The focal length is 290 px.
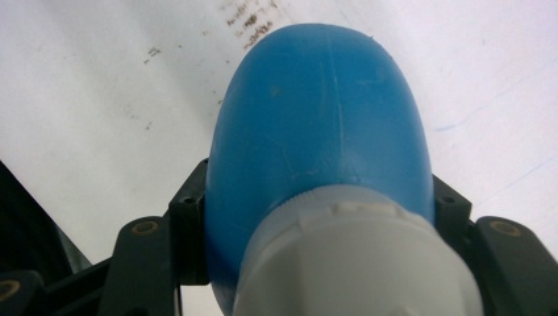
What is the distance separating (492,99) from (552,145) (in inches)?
2.60

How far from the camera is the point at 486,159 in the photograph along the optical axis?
0.788 feet

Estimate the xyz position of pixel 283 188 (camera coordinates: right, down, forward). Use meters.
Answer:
(0.001, 0.007, 0.066)

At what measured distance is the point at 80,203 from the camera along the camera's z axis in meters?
0.247

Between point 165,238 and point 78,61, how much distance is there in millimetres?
227

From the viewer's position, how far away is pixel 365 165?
6.7 cm

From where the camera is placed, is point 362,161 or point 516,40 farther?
point 516,40

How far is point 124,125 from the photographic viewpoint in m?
0.235

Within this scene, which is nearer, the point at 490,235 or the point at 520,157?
the point at 490,235

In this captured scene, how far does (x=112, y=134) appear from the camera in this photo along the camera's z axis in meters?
0.236

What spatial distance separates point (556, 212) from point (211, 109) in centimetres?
31.0

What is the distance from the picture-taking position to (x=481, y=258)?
6.5 cm

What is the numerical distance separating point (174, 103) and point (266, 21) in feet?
0.320

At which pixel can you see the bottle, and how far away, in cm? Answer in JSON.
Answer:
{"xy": [323, 119], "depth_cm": 6.8}

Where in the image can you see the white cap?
[354,257]

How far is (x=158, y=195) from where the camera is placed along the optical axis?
0.245m

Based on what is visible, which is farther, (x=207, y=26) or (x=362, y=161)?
(x=207, y=26)

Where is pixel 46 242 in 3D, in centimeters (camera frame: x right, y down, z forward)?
(-27.6, 10.2, 33.8)

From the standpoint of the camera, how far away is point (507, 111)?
0.233 m
